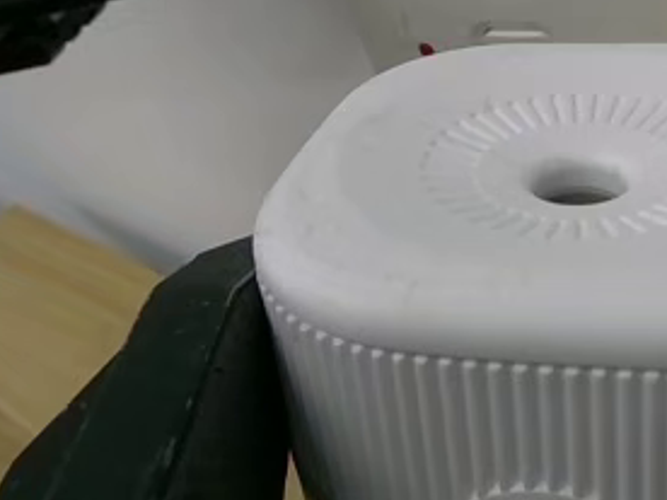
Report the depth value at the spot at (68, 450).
7.0 cm
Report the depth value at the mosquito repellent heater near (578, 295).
6.7 cm
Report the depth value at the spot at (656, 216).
7.6 cm
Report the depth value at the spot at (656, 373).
6.5 cm
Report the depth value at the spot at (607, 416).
6.7 cm
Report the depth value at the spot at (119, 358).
7.8 cm
